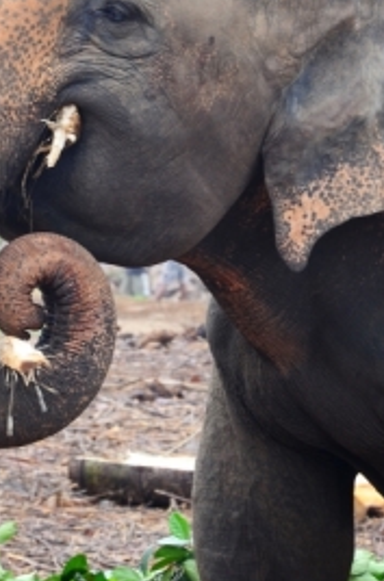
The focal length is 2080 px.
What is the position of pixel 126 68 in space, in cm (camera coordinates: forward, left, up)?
(329, 10, 35)

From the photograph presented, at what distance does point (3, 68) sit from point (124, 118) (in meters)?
0.22

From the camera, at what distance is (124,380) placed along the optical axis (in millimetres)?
11821

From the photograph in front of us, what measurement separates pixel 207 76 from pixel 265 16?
18 centimetres

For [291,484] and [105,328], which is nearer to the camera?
[105,328]

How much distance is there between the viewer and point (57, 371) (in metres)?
3.15

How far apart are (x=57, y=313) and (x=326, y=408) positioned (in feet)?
2.28

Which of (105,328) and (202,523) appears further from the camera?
(202,523)

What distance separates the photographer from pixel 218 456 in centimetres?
406

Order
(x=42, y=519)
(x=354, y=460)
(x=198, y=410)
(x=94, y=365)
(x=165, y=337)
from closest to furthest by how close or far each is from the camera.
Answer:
1. (x=94, y=365)
2. (x=354, y=460)
3. (x=42, y=519)
4. (x=198, y=410)
5. (x=165, y=337)

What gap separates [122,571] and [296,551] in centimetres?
119

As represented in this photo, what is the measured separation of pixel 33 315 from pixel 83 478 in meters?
5.23

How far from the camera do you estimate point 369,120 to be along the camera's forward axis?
3.46 metres

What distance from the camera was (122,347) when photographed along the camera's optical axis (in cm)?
1429

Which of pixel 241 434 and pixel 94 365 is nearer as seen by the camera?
pixel 94 365

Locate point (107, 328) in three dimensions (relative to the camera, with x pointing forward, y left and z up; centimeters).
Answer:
(321, 13, -6)

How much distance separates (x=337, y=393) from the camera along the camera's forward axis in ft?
12.0

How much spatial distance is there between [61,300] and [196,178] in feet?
1.14

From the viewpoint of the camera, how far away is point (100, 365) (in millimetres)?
3193

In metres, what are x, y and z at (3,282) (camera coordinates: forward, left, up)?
(3.12, 0.28, 0.01)

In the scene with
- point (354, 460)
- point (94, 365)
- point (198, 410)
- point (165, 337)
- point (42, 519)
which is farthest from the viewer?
point (165, 337)

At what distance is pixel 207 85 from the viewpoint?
3358mm

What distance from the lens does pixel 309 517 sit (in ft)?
13.0
